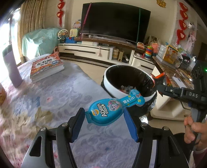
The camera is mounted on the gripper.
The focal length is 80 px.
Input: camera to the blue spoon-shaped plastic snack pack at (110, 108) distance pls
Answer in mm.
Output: The blue spoon-shaped plastic snack pack at (110, 108) lies at roughly 106 mm from the camera.
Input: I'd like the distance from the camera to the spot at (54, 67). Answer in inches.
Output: From the lens, the spot at (54, 67) is about 10.0 in away.
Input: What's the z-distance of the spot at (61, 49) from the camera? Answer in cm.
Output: The spot at (61, 49) lies at roughly 130.8 cm from the camera.
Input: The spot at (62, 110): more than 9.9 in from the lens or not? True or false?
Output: False
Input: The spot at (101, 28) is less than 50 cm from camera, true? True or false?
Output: False
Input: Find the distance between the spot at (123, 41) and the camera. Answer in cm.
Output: Seen from the camera, the spot at (123, 41) lies at a depth of 113.1 cm.
